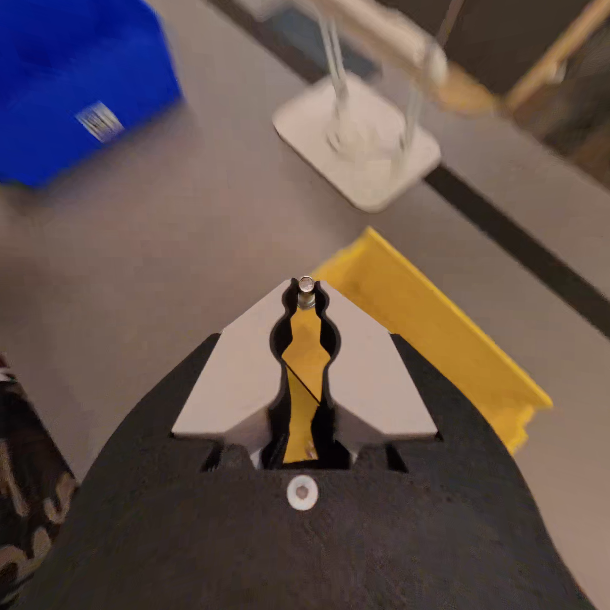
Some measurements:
Judging from the image, how far is point x=246, y=441 from the blue bin at pixel x=67, y=79 in inches? Around 18.9 inches.
So how far is point x=143, y=273 from point x=394, y=45 in inches? Just about 14.4 inches.
depth from camera for the blue bin at pixel x=67, y=79
Give it in inches. Somewhere near 12.7 inches.
Tell me the distance between the camera and the bolt at pixel x=306, y=291. Give it in inches. The depth is 5.3 inches.
What is the depth value of point x=394, y=45 in inches? Estimated at 9.0 inches.
Quick one: depth of point x=119, y=344 in inches? Point x=119, y=344 sits about 13.0 inches away.
What is the depth value of point x=143, y=273 in inches? About 14.1 inches from the camera.
